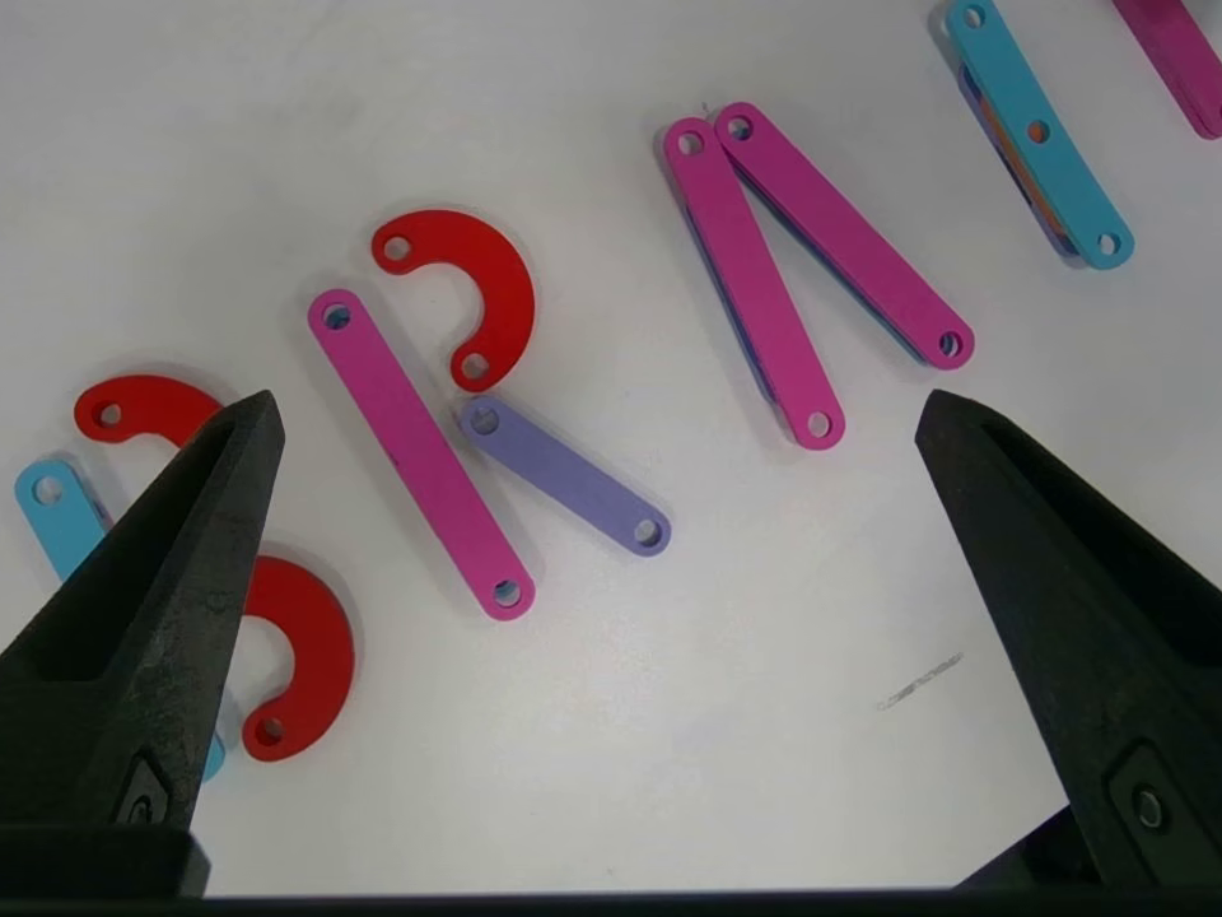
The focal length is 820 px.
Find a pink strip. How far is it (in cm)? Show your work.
Location: (441, 488)
Endpoints: (321, 294), (519, 615)
Apparent size = sqrt((519 - 321)^2 + (615 - 294)^2) = 377 px
Physical size ≈ 13.1 cm
Distance from the camera = focal length * physical size / apparent size = 820 * 13.1 / 377 = 28.5 cm
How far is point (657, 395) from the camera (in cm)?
30.5
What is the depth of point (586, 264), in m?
0.303
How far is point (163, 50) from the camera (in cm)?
29.1
